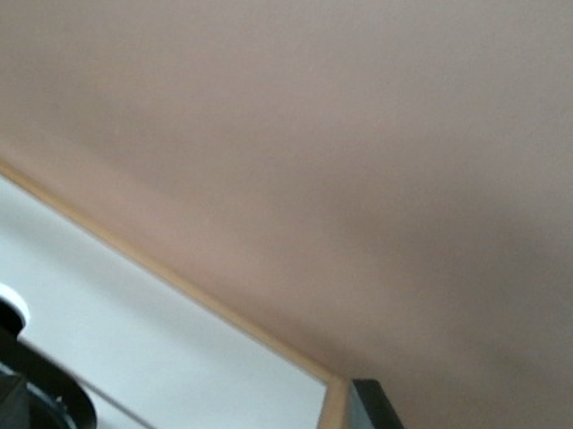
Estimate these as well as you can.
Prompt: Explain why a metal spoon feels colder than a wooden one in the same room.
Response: Metal conducts heat away from your hand faster than wood does.

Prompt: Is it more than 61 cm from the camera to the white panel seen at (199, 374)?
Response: no

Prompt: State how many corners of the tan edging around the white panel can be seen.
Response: One corner of the edging is visible.

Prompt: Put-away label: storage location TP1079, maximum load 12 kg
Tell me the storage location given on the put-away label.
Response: TP1079

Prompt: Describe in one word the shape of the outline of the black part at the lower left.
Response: Curved

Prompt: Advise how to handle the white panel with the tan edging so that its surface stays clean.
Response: Hold it by the edges

